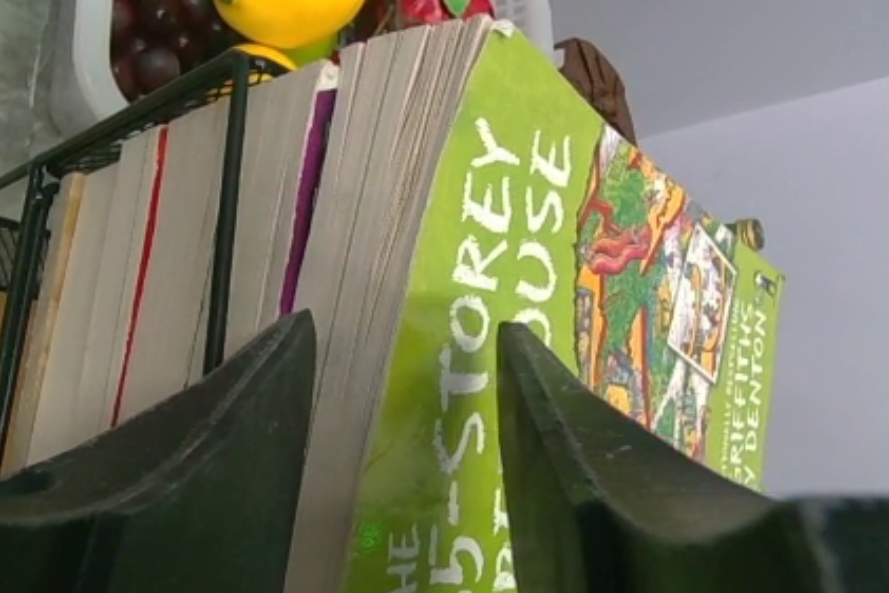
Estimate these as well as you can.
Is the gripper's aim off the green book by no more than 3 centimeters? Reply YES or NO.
YES
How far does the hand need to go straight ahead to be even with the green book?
2.7 centimeters
